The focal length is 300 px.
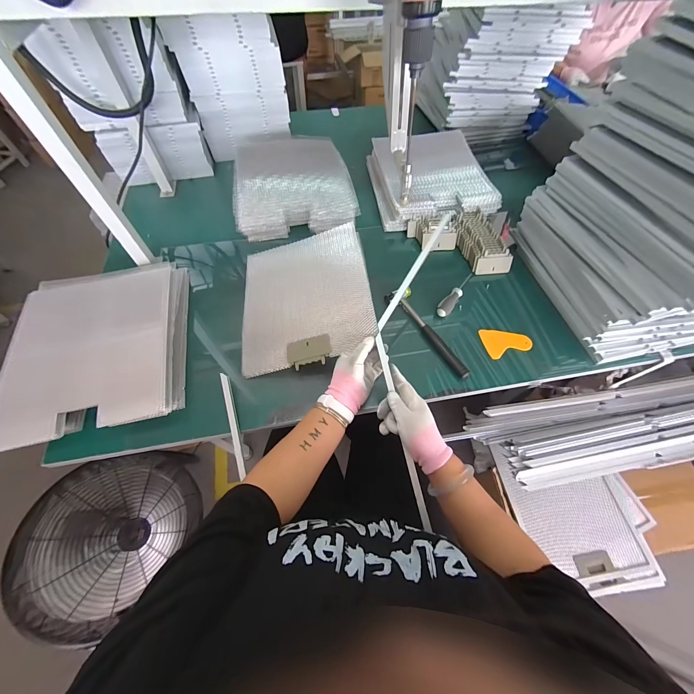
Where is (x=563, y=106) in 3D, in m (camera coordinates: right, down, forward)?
(0.633, -0.702, 0.863)

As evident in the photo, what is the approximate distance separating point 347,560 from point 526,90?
1.275 meters

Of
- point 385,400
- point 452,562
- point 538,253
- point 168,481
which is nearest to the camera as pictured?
point 452,562

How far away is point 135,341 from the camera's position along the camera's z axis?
0.657 metres

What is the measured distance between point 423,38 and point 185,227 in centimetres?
74.6

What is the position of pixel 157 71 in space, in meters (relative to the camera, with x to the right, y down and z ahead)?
(-0.423, -0.615, 0.660)

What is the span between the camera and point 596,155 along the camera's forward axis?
1.678ft

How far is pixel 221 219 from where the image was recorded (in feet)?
2.798

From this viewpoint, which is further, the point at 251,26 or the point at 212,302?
the point at 212,302

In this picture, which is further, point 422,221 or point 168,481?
point 168,481

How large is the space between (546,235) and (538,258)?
0.187 feet

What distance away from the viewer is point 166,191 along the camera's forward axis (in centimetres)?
85.2

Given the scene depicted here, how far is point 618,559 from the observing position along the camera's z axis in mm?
692

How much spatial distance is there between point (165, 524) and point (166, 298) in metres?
0.729

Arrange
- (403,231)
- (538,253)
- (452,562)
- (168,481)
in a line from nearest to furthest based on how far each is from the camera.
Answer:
(452,562) → (538,253) → (403,231) → (168,481)

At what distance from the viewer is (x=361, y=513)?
2.293ft

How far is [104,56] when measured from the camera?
23.92 inches

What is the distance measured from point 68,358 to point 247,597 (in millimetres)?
597

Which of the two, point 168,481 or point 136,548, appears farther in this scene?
point 168,481

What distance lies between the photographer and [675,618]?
1.129 meters

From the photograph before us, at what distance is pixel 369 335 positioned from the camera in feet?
1.771

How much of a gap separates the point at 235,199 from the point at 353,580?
76.8 cm

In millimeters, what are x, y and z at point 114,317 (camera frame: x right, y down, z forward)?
(-490, -62, 624)
